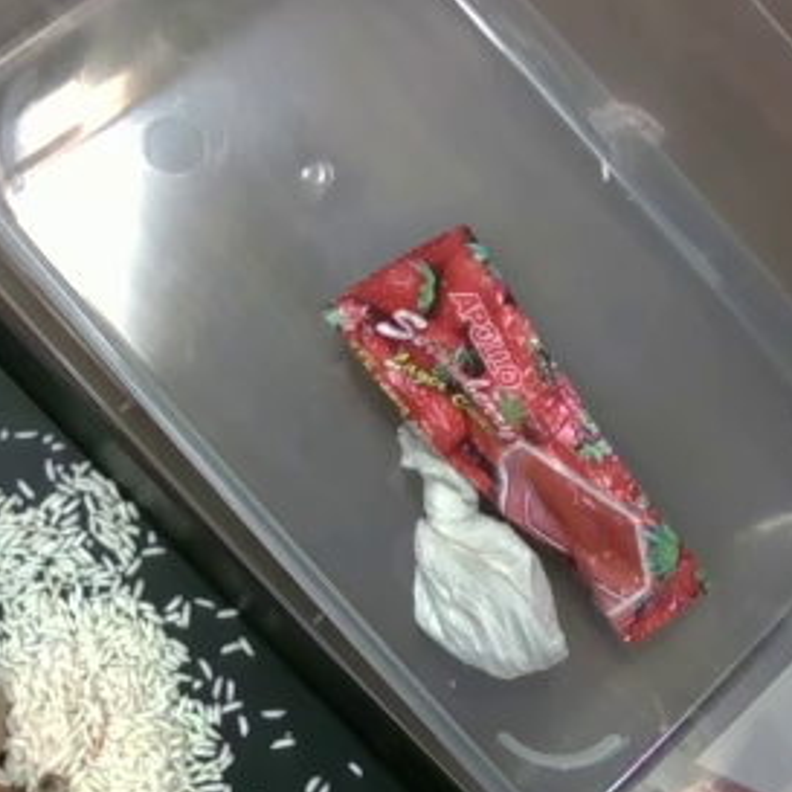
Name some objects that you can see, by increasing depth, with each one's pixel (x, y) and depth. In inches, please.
- crumpled white tissue: [480, 590]; 10.2 in
- red snack wrapper: [436, 329]; 11.0 in

